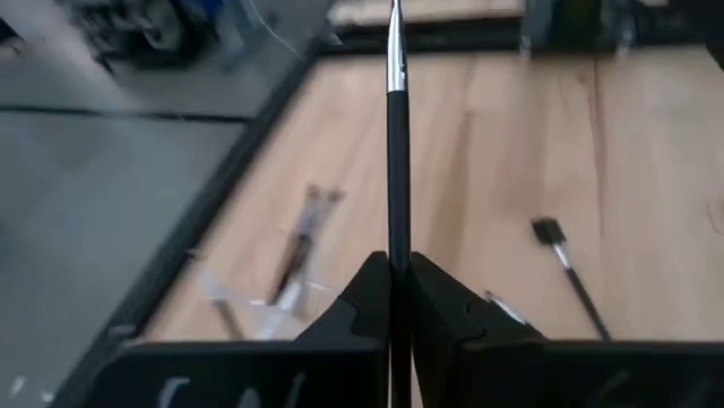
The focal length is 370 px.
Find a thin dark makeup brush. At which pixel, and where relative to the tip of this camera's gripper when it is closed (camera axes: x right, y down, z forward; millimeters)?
(396,147), offset (-2, -35, -12)

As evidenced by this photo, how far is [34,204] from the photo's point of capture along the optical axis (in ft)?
6.771

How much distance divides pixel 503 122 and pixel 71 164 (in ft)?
8.756

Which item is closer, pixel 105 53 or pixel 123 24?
pixel 123 24

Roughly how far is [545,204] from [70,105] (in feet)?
11.321

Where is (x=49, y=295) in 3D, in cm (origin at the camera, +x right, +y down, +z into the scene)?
(-140.4, 38.8, 161.2)

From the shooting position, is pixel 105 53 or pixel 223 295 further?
pixel 105 53

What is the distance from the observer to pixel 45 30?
11.854ft

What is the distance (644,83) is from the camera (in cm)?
39.6

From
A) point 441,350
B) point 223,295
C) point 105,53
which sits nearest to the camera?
point 441,350

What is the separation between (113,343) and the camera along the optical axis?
0.336m

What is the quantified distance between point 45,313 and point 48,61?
2957mm

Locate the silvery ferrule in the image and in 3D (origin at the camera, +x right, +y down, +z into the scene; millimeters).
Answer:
(396, 68), at (9, -39, 103)

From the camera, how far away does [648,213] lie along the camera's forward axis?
0.307m

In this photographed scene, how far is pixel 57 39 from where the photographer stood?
3606mm

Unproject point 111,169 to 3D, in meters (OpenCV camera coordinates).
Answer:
(-1.465, -0.221, 2.098)

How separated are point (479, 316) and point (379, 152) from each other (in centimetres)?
37.1

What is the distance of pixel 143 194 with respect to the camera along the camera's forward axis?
1.893 meters

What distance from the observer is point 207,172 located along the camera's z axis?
1874 mm
